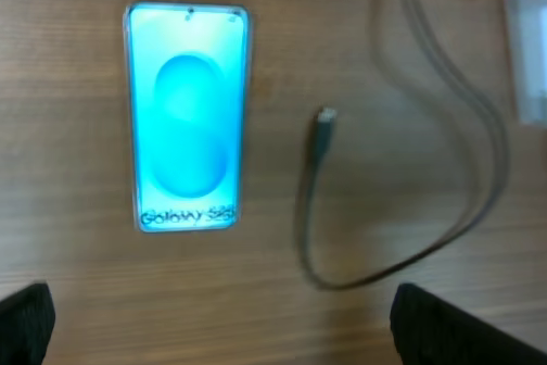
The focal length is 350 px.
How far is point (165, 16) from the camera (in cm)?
19.8
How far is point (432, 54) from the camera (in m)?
0.25
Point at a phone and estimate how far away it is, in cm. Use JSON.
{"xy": [186, 38], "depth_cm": 20.4}
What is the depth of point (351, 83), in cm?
24.4
